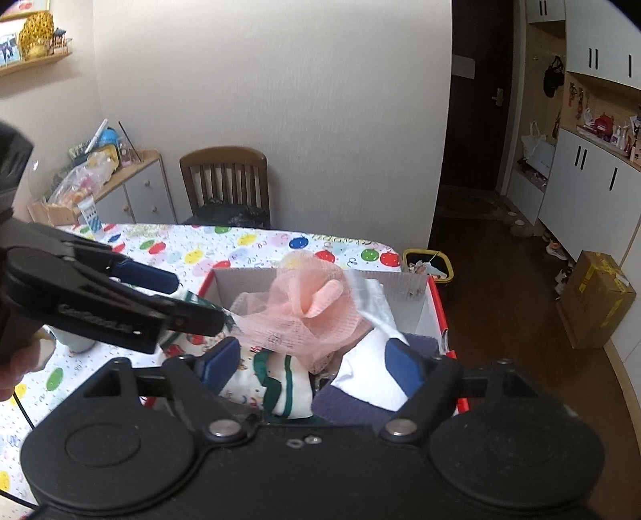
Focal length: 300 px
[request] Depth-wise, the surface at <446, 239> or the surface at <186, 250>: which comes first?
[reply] The surface at <186, 250>.
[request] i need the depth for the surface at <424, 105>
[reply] 39.4 inches.
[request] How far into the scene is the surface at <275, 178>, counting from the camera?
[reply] 50.6 inches.
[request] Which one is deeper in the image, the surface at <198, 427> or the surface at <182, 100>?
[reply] The surface at <182, 100>.
